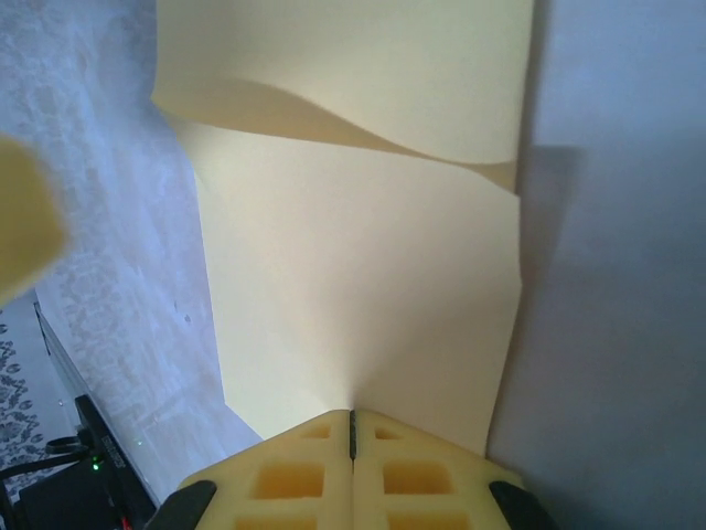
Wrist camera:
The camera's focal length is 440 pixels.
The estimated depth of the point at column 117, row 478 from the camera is 34.0 centimeters.
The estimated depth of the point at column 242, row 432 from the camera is 14.6 centimeters.
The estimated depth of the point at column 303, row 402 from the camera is 10.9 centimeters.
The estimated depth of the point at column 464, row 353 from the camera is 6.9 centimeters.
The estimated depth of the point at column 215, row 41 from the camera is 9.5 centimeters.
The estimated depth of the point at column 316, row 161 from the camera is 8.0 centimeters.
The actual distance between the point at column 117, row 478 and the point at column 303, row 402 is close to 31.7 centimeters.
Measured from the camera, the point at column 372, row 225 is 7.5 centimeters away.
